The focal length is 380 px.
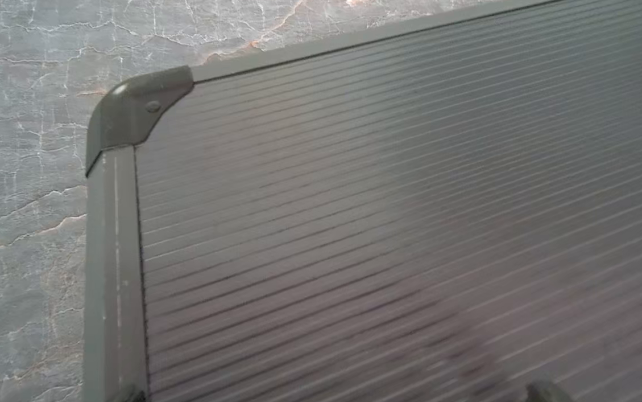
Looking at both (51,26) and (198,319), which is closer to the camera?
(198,319)

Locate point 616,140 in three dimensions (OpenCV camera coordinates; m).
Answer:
(0.120, -0.023, 0.150)

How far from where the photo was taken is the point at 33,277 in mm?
240

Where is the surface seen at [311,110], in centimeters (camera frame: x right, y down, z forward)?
(-0.3, -3.6, 16.0)

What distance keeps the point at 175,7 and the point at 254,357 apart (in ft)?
1.028

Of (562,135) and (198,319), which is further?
(562,135)

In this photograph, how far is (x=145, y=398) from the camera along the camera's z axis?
0.328 feet

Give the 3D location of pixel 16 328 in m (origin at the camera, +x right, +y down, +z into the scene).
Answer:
(-0.175, 0.069, 0.229)

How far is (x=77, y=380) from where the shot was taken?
219 mm

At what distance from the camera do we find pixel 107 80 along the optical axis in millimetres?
297

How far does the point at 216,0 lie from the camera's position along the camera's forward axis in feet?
1.095

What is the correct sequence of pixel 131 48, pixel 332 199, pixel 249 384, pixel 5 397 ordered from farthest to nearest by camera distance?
pixel 131 48 > pixel 5 397 > pixel 332 199 > pixel 249 384

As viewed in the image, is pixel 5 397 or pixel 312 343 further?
pixel 5 397

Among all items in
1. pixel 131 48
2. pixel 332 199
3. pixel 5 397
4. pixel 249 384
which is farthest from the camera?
pixel 131 48

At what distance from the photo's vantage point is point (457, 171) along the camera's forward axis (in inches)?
5.63

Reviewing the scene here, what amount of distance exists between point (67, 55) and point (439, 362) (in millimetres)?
339

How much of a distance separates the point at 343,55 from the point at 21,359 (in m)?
0.235

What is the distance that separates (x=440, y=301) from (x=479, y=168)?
0.054m

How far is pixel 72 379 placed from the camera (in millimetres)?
220

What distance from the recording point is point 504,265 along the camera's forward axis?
0.124 m

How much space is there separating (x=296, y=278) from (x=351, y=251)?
20 millimetres

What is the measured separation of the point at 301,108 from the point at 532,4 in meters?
0.140

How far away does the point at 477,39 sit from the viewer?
181 millimetres
